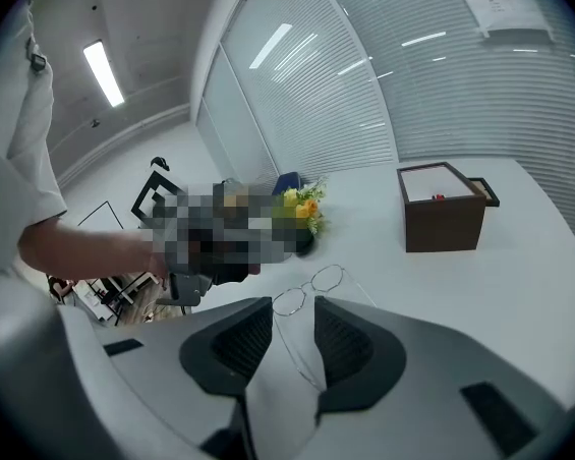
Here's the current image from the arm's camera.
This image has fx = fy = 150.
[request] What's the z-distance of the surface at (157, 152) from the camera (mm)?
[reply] 2412
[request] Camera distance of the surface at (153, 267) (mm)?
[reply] 157
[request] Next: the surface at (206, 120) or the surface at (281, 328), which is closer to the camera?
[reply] surface at (281, 328)
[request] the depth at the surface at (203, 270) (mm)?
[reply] 171
